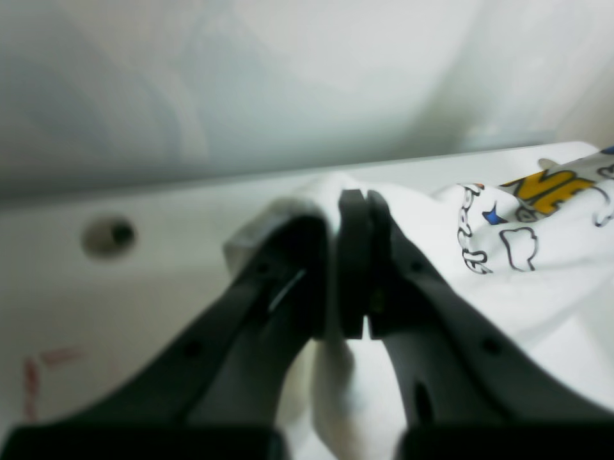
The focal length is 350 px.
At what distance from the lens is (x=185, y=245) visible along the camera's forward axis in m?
0.494

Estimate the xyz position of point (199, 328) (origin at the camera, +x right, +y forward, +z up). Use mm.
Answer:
(-20, 70, -19)

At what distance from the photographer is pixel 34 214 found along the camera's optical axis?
492 millimetres

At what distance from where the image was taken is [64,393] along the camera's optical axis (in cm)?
38.3

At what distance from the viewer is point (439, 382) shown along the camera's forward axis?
0.067 meters

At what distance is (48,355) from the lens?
399mm

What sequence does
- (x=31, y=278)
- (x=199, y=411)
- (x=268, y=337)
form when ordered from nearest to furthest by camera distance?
1. (x=199, y=411)
2. (x=268, y=337)
3. (x=31, y=278)

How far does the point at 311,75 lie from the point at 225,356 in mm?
491

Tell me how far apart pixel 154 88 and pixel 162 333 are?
0.298 metres

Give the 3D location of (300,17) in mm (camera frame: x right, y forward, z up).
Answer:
(-7, 432, 261)

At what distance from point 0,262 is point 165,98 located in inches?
10.87

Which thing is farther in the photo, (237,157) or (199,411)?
(237,157)

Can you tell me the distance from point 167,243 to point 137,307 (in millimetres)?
93

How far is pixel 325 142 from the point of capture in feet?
1.921

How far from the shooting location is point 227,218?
20.94 inches

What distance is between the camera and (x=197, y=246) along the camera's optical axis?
49.6 centimetres

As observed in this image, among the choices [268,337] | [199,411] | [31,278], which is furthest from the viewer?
[31,278]

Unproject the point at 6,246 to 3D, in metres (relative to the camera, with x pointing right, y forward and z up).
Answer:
(-0.361, 0.459, -0.021)

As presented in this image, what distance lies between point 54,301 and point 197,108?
290 mm

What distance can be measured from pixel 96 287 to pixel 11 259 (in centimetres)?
10.5

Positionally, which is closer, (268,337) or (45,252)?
(268,337)

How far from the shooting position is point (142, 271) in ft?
1.527
